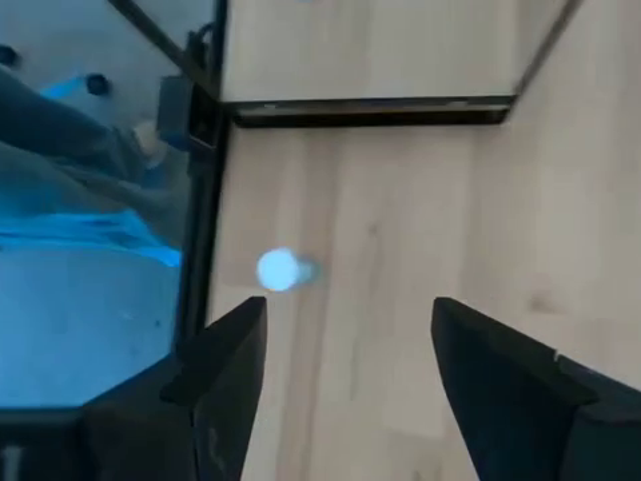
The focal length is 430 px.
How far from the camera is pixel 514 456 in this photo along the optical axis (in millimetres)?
76

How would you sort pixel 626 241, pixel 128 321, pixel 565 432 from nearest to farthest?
pixel 565 432 → pixel 626 241 → pixel 128 321

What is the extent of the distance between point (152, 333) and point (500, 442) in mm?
1359

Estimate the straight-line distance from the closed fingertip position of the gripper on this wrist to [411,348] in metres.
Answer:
0.22

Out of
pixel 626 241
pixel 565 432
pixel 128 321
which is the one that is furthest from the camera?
pixel 128 321

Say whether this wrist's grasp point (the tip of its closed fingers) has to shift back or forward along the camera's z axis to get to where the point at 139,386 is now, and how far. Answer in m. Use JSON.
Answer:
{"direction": "back", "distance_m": 0.048}

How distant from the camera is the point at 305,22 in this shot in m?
0.30

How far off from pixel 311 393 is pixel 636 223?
0.26m

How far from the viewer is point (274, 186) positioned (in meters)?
0.34

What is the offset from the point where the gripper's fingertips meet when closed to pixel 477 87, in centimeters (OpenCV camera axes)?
(8.9, -11.4, 16.1)

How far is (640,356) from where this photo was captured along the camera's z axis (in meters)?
0.28

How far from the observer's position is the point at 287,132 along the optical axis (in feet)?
1.13

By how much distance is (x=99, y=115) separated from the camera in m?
1.40

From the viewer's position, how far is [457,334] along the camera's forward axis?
0.313 feet

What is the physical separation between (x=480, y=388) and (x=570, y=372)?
0.02 meters

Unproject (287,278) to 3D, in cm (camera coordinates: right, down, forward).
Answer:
(-2.1, 2.4, 27.2)

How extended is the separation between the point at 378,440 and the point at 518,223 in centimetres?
18.7

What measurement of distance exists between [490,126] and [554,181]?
0.06 meters

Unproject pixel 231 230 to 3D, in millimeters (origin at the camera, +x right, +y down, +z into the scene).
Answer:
(-73, -8, 352)

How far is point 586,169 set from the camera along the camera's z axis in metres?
0.30

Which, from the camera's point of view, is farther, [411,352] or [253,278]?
[253,278]

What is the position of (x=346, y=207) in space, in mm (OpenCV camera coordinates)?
(20, -25, 331)

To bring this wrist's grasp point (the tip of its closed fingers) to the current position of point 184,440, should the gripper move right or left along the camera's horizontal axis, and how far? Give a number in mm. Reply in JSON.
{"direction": "left", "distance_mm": 27}

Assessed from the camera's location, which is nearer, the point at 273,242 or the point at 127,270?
the point at 273,242

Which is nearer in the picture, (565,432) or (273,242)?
(565,432)

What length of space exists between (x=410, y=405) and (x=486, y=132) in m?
0.21

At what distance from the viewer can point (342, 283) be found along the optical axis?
12.95 inches
